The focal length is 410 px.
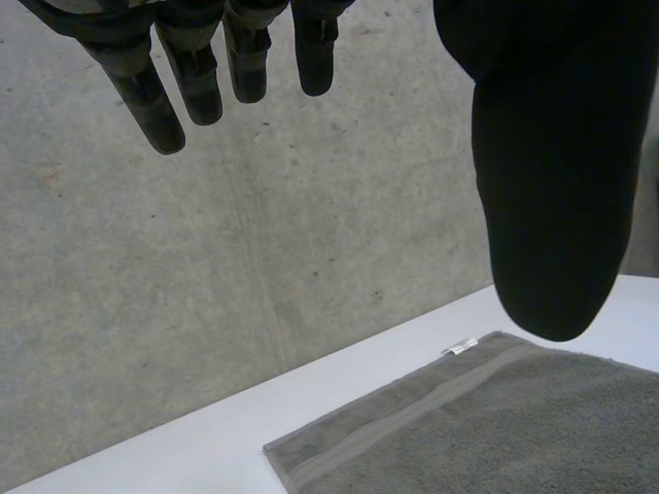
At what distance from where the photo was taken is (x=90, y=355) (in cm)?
58.5

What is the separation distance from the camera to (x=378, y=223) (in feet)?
2.566

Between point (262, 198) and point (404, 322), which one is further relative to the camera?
point (404, 322)

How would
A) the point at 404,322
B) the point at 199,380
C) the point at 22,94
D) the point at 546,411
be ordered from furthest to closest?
the point at 404,322, the point at 199,380, the point at 22,94, the point at 546,411

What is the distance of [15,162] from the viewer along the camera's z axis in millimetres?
538

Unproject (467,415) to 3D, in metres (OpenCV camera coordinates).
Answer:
(0.154, 0.185, 0.449)

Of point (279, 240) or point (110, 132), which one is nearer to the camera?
point (110, 132)

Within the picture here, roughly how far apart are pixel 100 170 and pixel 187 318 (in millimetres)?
255

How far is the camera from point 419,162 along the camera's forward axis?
816 mm

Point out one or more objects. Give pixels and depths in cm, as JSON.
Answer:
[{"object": "label", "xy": [460, 347], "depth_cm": 60.5}]

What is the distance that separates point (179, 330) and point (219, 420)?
0.494 feet

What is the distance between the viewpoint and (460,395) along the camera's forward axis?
49.0 cm

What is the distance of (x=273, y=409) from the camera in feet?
1.970

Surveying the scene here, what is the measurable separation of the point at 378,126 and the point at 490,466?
598 mm

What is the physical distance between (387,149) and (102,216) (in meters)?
0.507

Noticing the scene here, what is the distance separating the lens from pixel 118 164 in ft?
1.935

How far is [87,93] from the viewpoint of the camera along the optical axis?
0.568 metres

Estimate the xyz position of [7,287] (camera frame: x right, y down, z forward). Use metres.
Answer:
(-0.436, 0.050, 0.540)
